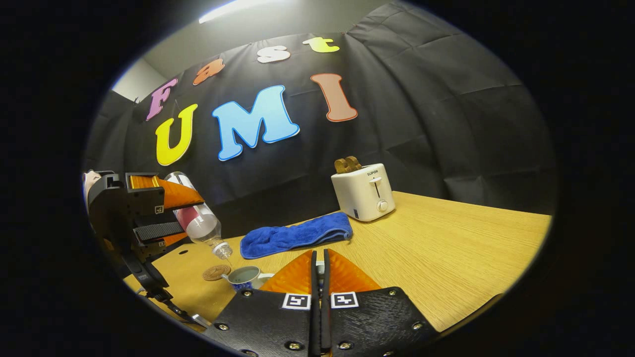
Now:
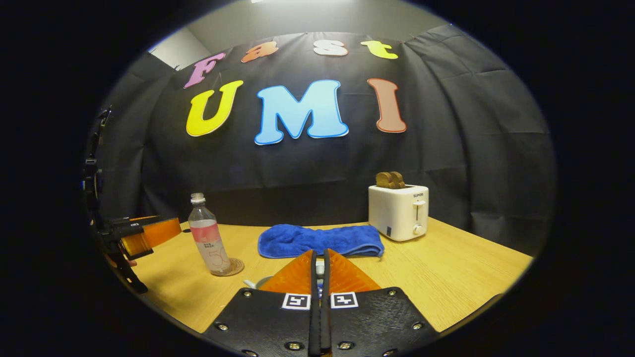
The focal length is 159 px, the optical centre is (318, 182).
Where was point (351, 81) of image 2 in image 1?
[296, 81]
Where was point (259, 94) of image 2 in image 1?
[213, 113]
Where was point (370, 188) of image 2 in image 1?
[332, 177]
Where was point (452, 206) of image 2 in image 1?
[423, 177]
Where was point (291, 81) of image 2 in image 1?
[241, 94]
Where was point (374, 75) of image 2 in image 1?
[318, 71]
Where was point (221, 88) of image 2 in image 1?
[179, 115]
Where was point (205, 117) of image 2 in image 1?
[171, 145]
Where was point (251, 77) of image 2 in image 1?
[204, 98]
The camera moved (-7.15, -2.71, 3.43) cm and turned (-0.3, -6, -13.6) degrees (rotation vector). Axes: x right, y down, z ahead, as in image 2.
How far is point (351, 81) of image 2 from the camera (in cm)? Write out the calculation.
Same point in image 1: (296, 81)
Lens distortion: too large to triangulate
Depth ≈ 63.3 cm
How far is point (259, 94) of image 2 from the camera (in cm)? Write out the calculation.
Same point in image 1: (213, 113)
Lens distortion: too large to triangulate
Depth ≈ 62.0 cm
